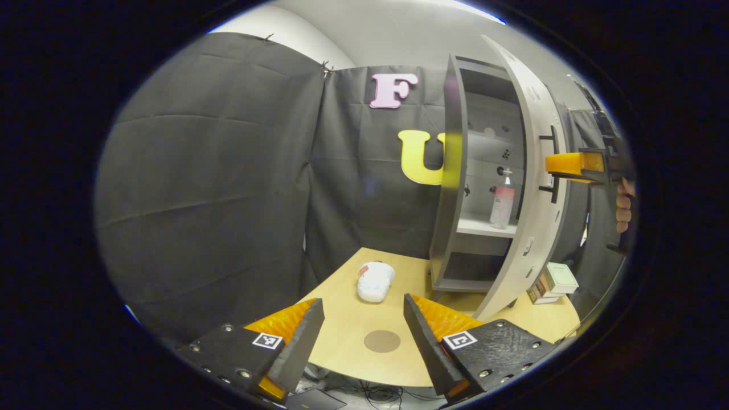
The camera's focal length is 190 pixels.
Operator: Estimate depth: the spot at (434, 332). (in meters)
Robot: ~0.080 m
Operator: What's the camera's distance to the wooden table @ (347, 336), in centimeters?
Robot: ~39.7 cm
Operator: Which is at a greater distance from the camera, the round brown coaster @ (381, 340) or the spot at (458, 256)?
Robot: the spot at (458, 256)
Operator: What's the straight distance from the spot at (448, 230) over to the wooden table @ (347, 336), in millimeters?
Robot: ~449 mm
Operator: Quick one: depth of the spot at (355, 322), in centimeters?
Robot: ~46.4 cm
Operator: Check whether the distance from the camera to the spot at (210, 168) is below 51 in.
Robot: yes
